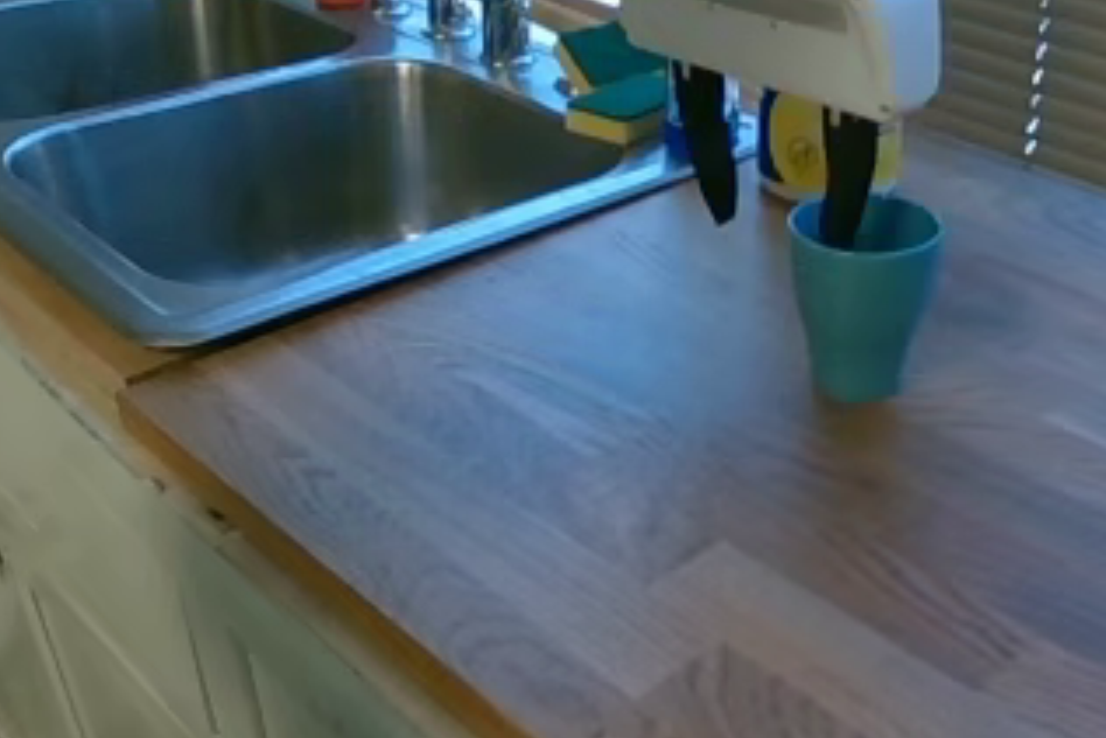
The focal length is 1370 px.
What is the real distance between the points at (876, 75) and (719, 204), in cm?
16.7
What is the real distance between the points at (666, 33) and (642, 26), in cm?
2.0
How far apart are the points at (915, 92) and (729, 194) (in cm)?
16.9
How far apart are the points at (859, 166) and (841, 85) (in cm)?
5.5
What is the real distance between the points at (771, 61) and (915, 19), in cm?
8.6
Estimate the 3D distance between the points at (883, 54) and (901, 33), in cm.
1.2
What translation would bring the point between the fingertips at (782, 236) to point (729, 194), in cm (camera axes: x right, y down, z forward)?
-2.9, -2.6, 1.6
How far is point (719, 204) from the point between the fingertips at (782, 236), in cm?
4.2
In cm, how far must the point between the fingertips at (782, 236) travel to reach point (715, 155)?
5.8
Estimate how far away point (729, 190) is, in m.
0.78
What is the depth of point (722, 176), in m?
0.77
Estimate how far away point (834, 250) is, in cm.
72.2
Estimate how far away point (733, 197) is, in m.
0.78
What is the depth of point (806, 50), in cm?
66.1
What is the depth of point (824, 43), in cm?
65.0
